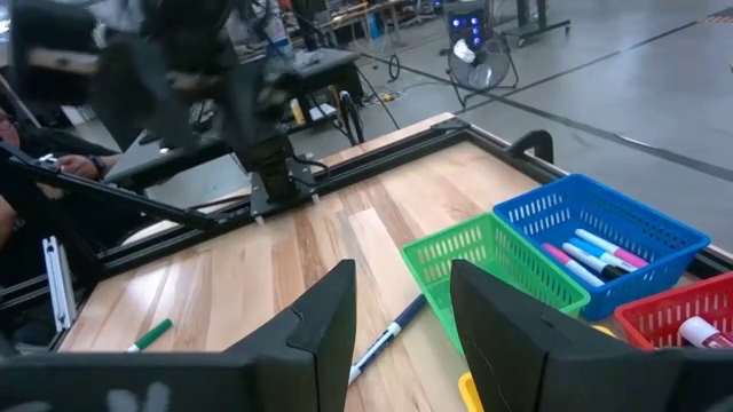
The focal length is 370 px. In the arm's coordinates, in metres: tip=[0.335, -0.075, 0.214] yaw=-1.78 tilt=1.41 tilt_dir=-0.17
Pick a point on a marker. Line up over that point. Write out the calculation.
Marker: at (408, 314)
Going straight down, the gripper lands: below the picture
Error right in the picture ≈ -0.020 m
Error up in the picture ≈ 0.193 m
Picture right, in the arm's axes = (cos(yaw), sin(yaw)) = (cos(-1.78), sin(-1.78)) = (-0.208, -0.978)
Picture up, in the arm's axes = (-sin(yaw), cos(yaw)) = (0.978, -0.208)
Move = error right * picture right + error up * picture up = -0.020 * (-0.208, -0.978) + 0.193 * (0.978, -0.208) = (0.193, -0.021) m
New position = tip + move = (0.335, -0.075) + (0.193, -0.021) = (0.528, -0.096) m
Length of the move = sqrt(0.193^2 + (-0.021)^2) = 0.194 m
Lined up before moving (within 0.02 m)? 0.194 >= 0.02, so no
